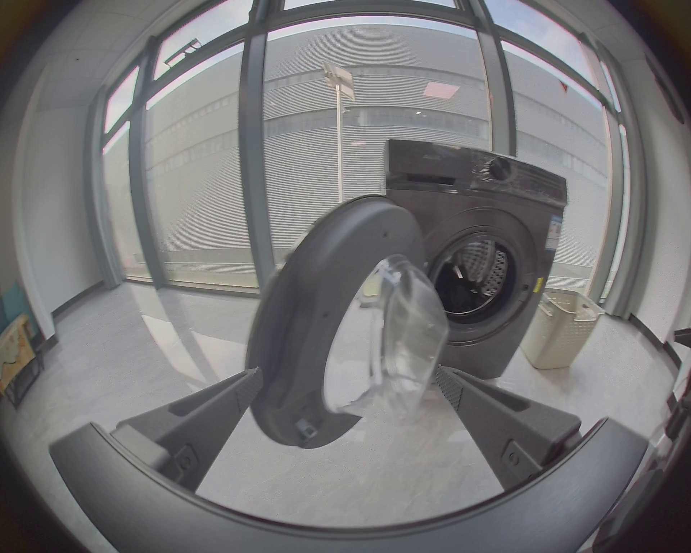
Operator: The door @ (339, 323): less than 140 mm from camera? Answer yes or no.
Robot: No
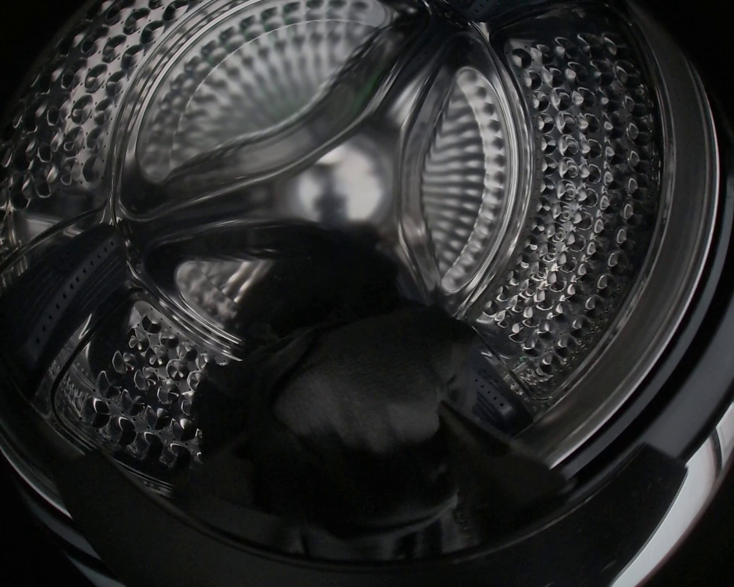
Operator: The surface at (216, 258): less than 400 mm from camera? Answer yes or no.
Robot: Yes
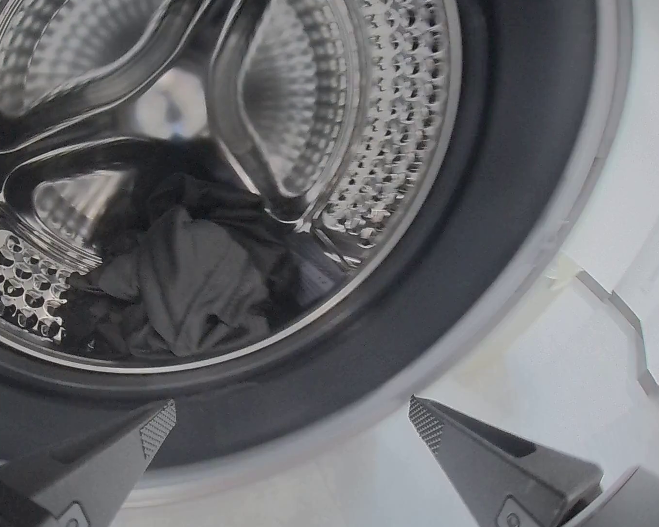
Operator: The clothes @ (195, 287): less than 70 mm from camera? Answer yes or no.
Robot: No
